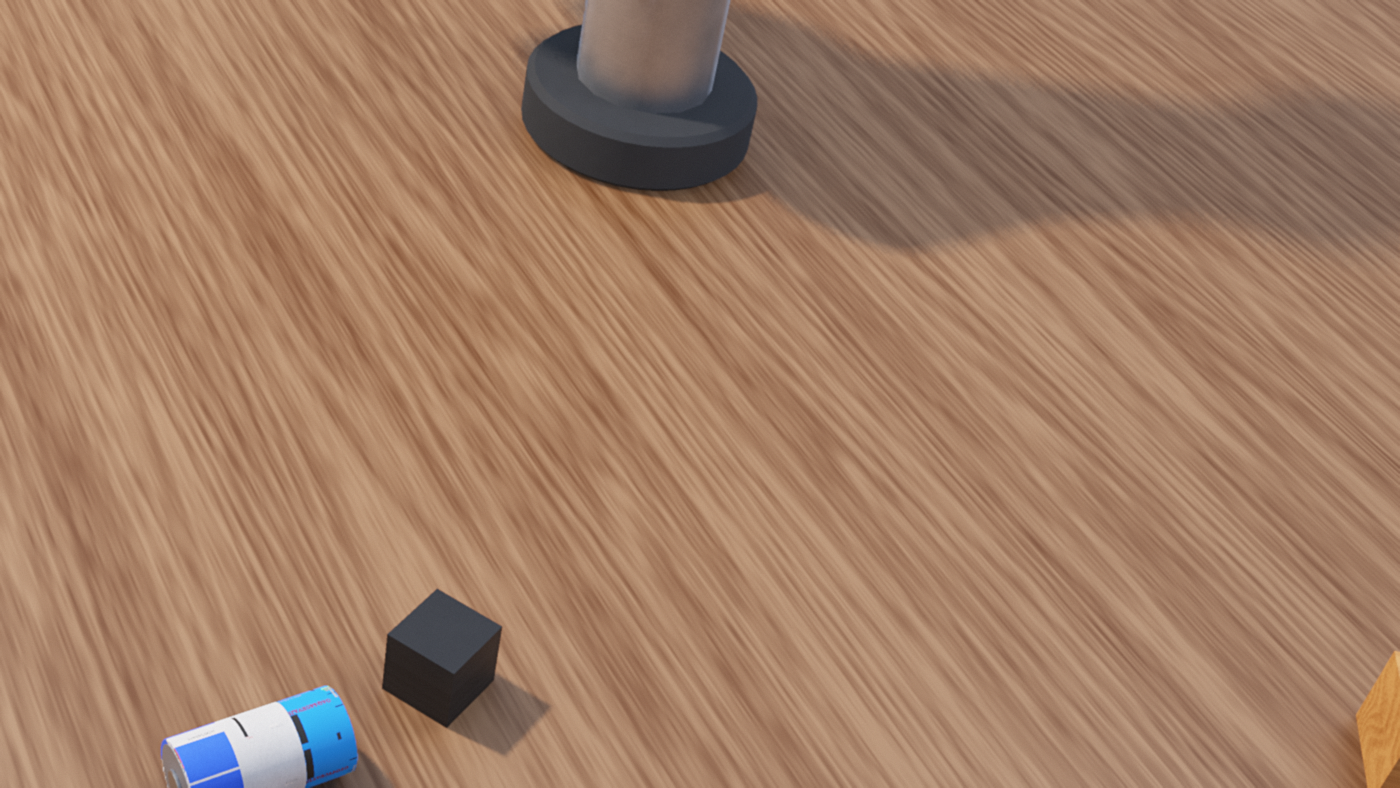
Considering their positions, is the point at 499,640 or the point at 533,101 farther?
the point at 533,101

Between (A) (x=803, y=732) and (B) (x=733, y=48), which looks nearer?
(A) (x=803, y=732)

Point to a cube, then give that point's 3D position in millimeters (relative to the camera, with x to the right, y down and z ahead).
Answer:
(441,657), at (-97, 99, 699)

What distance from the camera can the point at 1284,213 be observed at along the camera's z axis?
3.688 feet

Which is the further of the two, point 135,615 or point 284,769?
point 135,615

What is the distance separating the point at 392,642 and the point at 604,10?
1.378ft

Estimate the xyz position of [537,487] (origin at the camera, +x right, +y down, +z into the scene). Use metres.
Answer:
(-0.072, 0.041, 0.825)

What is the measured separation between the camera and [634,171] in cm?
100.9

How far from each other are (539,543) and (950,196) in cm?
39.0

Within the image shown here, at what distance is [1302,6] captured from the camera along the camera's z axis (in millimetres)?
1358

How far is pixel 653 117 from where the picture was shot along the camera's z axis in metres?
1.01

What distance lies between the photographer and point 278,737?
2.154 feet

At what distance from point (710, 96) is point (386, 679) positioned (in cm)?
44.5

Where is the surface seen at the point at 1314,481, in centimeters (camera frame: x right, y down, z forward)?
(30.5, 4.3, 92.6)

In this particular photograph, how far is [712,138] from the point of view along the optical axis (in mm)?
1013

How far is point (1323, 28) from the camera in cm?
133.5

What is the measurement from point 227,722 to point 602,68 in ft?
1.55

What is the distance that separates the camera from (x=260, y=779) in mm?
652
